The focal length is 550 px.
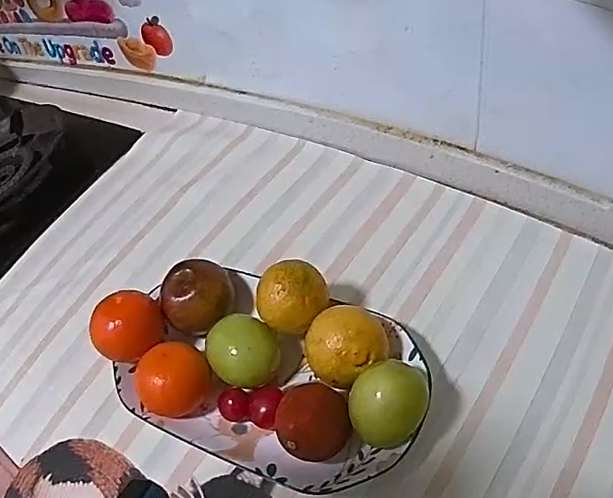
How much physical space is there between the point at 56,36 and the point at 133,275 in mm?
551

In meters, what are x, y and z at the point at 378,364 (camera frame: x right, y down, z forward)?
(0.048, 0.078, 0.368)

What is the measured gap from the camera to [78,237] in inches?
24.51

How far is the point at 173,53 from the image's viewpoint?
70.3 centimetres

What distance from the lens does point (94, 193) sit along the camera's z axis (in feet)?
2.210

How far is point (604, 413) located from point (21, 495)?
0.511 m

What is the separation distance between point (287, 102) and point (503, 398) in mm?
421

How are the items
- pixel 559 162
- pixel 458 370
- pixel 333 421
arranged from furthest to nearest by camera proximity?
pixel 559 162
pixel 458 370
pixel 333 421

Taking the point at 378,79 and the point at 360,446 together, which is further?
the point at 378,79

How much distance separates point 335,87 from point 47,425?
450 millimetres

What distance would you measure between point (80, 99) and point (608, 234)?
82.1 cm

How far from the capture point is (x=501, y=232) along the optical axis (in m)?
0.515

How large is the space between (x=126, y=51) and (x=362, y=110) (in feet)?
1.310

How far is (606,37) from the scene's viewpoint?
0.360 metres

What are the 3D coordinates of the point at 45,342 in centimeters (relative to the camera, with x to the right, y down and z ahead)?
(-27.7, 8.8, 52.7)

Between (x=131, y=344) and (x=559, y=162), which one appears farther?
(x=559, y=162)

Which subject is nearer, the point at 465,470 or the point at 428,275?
the point at 465,470

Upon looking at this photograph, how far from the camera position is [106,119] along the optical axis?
0.795 meters

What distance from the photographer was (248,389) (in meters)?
0.421

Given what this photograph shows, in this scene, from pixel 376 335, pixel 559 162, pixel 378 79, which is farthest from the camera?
pixel 378 79

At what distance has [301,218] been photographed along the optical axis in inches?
22.50

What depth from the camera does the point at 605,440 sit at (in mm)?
359

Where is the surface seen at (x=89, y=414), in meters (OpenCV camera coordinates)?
(-0.203, 0.143, 0.460)
